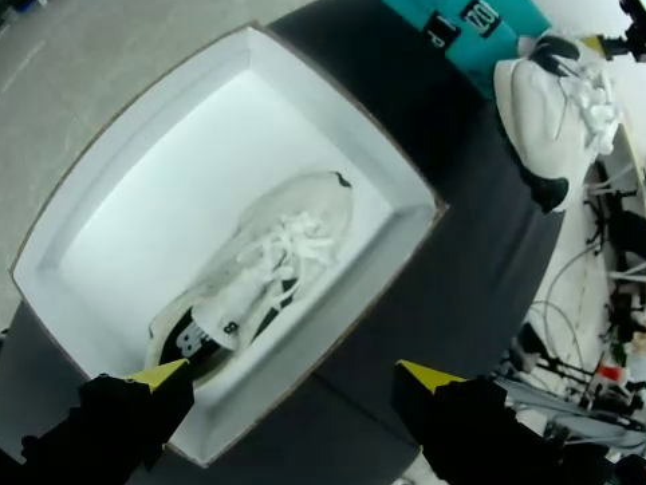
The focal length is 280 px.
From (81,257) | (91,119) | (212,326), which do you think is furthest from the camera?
(91,119)

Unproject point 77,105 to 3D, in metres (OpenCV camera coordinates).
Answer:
(-1.113, -0.676, 0.823)

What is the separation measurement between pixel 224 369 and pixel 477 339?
418mm

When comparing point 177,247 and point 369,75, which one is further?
point 369,75

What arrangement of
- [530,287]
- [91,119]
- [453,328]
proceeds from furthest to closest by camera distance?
[91,119], [530,287], [453,328]

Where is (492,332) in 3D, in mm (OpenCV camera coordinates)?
(318, 160, 437)

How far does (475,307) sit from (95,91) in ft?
5.20

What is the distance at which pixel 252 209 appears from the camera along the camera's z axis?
29.8cm

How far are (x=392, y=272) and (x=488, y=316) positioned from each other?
1.001 feet

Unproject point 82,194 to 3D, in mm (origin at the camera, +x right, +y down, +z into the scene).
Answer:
(-252, -56, 217)

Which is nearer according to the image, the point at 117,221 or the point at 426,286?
the point at 117,221

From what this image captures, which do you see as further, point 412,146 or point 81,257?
point 412,146

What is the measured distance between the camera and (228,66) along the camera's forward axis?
28.0 cm

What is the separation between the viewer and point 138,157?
277 mm

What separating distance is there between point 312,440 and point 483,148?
1.828ft

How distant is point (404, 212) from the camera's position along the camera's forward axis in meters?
0.35

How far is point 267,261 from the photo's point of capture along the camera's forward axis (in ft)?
0.77

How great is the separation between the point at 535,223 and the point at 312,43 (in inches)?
21.50

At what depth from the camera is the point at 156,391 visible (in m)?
0.07

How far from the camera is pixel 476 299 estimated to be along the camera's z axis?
421 millimetres

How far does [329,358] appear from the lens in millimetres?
347

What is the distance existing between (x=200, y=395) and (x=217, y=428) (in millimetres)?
63

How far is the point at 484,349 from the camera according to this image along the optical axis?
1.417ft
